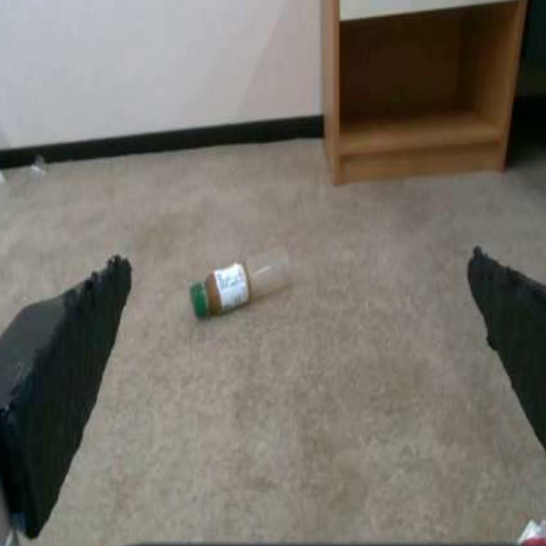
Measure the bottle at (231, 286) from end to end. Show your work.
True size ≈ 16.7 cm
Opposite edges: (191, 302), (289, 265)
Apparent size = √((289 - 191)² + (302 - 265)²) = 105 px
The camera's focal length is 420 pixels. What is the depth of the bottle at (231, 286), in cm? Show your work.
Distance = focal length · true size / apparent size = 420 · 16.7 / 105 = 66.8 cm
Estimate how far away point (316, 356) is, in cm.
58.1
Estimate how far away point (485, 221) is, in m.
0.802
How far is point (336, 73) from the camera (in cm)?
89.2
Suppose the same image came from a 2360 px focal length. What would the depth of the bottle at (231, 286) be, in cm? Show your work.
Distance = focal length · true size / apparent size = 2360 · 16.7 / 105 = 375.4 cm
